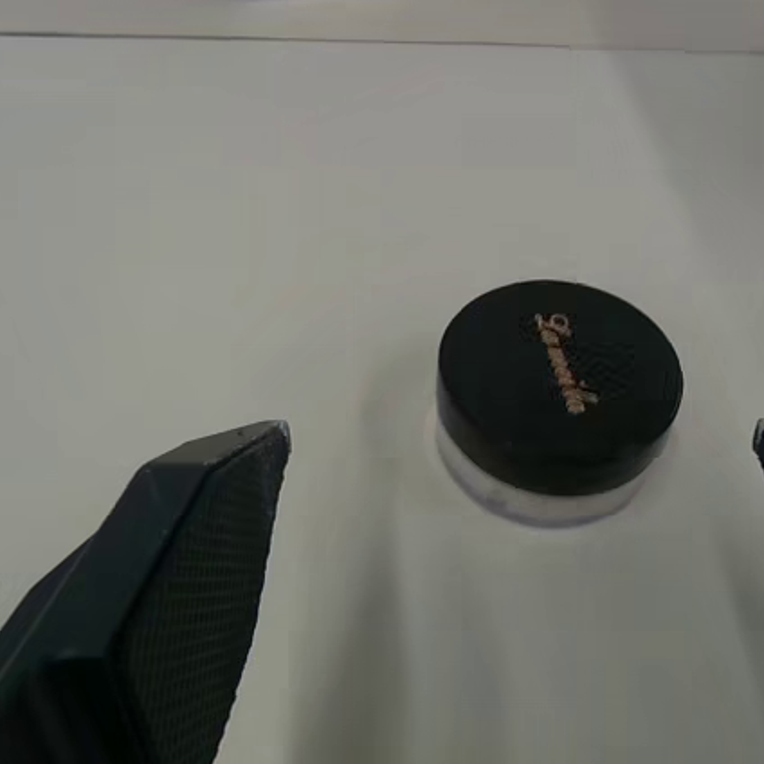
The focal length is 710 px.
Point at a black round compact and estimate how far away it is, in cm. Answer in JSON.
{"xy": [559, 379], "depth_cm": 14.9}
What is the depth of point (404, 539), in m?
0.152
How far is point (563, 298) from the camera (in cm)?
16.4
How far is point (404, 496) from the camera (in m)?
0.159
